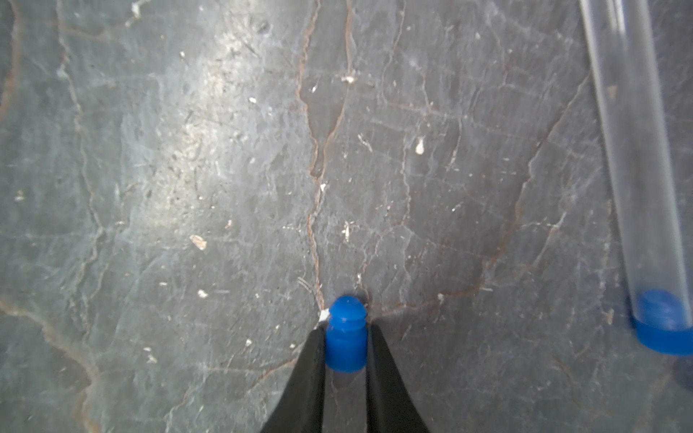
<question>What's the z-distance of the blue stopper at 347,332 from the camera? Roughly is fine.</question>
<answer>9 centimeters.</answer>
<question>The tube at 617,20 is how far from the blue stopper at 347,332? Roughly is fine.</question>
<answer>15 centimeters.</answer>
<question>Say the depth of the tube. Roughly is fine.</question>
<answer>9 centimeters.</answer>
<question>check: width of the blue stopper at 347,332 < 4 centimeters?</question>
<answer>Yes.</answer>
